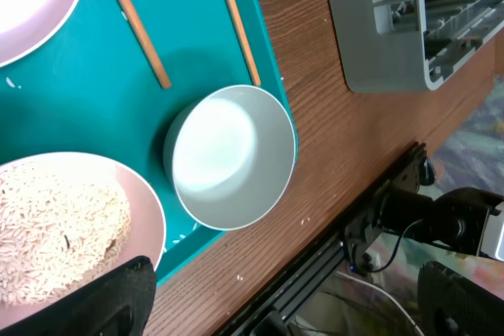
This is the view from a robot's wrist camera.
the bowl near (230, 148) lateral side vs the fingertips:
Left
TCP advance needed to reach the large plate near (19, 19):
13.1 cm
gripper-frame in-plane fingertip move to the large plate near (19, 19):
Left: 15.7 cm and up: 6.6 cm
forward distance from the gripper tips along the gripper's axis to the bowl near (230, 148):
20.7 cm
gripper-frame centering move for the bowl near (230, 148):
Left: 5.5 cm and down: 5.1 cm
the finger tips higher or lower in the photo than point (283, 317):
Higher
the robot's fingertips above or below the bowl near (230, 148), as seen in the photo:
Below
